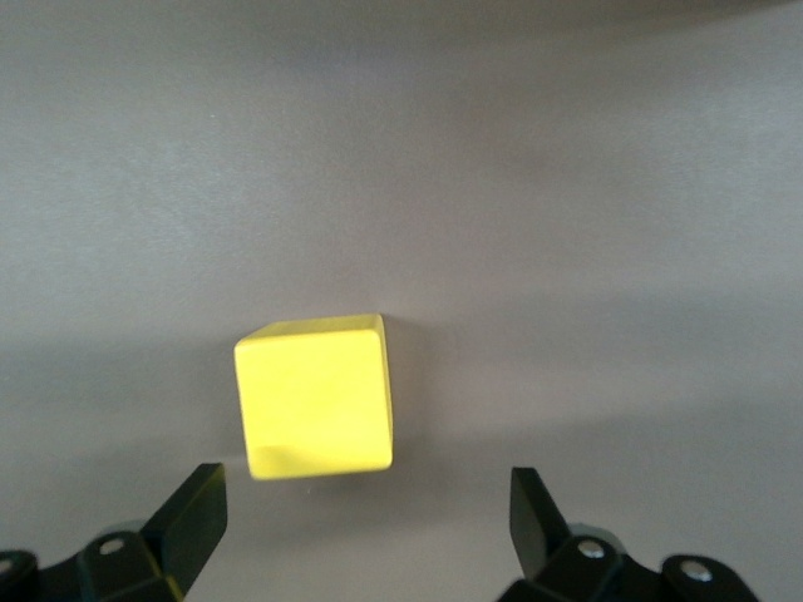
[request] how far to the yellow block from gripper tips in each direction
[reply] left by 2.0 centimeters / up by 3.3 centimeters / forward by 0.4 centimeters
